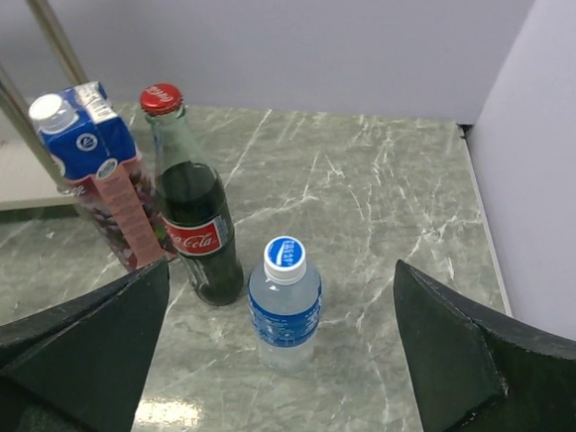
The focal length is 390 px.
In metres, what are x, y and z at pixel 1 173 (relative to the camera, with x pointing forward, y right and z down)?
(0.517, -0.380, -0.056)

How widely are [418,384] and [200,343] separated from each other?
37.3cm

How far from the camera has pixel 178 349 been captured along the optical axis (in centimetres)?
44.4

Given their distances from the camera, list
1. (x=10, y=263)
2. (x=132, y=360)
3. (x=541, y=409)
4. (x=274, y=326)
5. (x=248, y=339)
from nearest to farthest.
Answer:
(x=541, y=409), (x=132, y=360), (x=274, y=326), (x=248, y=339), (x=10, y=263)

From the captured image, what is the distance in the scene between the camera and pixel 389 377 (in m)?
0.43

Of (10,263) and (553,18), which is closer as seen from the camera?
(553,18)

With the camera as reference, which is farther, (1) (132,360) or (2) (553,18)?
(2) (553,18)

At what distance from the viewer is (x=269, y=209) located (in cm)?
56.3

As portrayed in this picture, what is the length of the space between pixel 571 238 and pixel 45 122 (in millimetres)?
525

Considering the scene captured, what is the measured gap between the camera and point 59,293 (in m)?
0.48

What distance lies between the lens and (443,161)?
24.47 inches

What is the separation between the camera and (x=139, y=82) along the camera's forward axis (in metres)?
0.68

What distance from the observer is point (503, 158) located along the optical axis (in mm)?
574

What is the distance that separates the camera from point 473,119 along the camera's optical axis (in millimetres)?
678

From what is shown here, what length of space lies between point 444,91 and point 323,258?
0.36 metres

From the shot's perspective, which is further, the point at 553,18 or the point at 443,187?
the point at 443,187

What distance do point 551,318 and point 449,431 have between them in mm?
432

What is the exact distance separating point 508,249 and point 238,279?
1.230 ft

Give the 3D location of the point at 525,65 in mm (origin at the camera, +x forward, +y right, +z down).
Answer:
(531, 328, -207)

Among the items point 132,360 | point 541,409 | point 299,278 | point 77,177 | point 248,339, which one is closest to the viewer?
point 541,409

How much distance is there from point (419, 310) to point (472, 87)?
2.049 ft

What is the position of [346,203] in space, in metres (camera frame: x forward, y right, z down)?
(0.570, 0.085, -0.018)

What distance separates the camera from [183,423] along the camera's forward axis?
1.306ft
